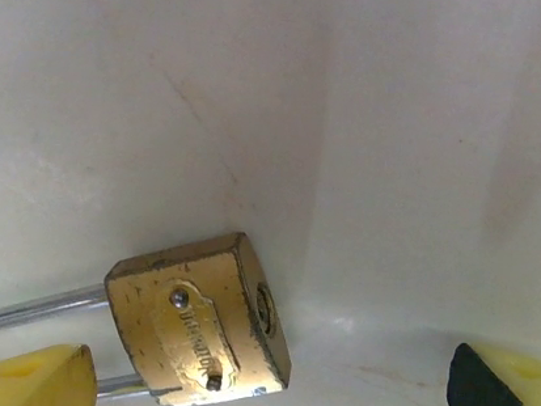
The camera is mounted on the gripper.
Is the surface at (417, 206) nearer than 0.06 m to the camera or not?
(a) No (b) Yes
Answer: a
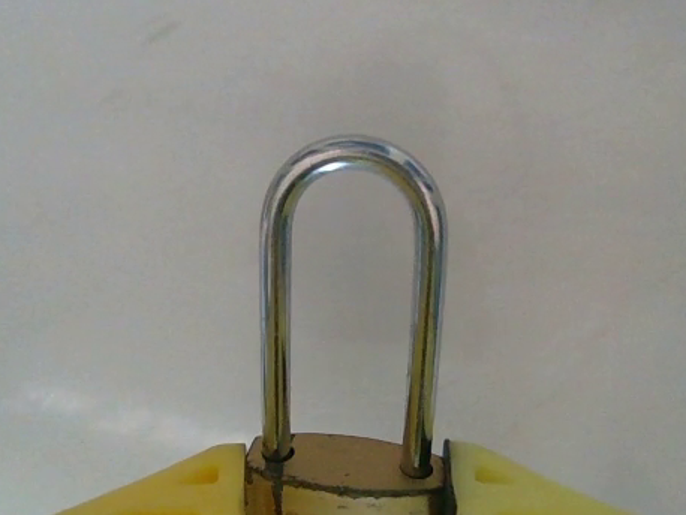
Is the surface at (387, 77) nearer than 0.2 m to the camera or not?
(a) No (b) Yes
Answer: b
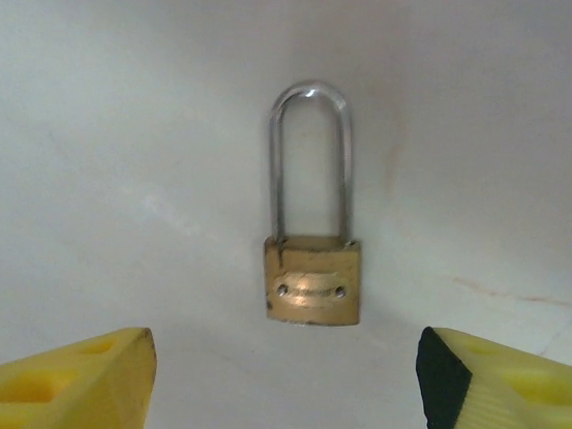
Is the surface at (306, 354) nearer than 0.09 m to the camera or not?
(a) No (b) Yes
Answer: a
